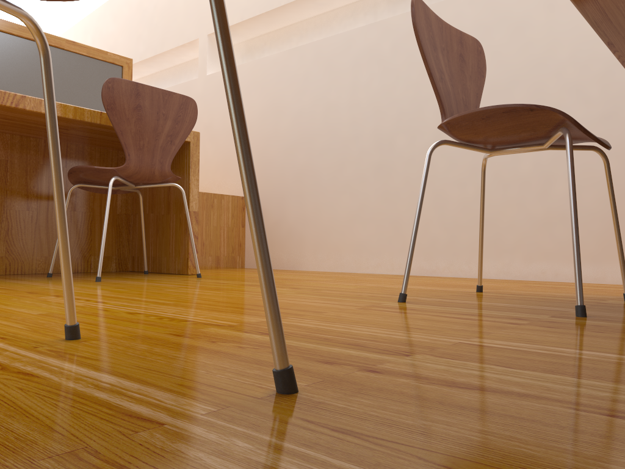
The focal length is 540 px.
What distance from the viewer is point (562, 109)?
2.04 metres

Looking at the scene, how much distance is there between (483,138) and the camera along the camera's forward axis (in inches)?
46.2

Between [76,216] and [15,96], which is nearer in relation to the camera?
[15,96]

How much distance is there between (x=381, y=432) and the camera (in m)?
0.34

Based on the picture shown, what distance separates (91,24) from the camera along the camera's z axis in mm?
4427

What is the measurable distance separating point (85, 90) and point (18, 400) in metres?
2.33

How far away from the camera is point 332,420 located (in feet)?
1.18

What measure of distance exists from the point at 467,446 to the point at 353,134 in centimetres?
244

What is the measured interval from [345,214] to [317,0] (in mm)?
1207

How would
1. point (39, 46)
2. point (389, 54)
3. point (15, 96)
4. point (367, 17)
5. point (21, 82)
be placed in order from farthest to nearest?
point (367, 17) > point (389, 54) > point (21, 82) > point (15, 96) > point (39, 46)

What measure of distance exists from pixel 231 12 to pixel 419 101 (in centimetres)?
150

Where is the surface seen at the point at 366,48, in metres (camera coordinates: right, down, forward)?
(0.26, -0.90, 2.63)

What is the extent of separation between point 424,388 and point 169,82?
4.00 metres

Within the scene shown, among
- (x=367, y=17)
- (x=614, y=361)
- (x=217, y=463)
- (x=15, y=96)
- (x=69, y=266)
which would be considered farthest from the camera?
(x=367, y=17)

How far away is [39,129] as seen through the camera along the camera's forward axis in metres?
2.06

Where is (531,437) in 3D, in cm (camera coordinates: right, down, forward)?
(13, 12, 33)

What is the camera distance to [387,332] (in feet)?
2.44

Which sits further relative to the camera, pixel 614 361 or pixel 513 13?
pixel 513 13

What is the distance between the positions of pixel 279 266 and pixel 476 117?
6.49 ft

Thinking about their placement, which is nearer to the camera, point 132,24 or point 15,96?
point 15,96

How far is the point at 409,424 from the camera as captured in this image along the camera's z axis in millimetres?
352

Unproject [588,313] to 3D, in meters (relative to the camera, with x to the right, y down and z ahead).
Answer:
(0.51, 0.15, 1.00)

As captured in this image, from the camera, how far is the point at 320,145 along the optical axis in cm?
281
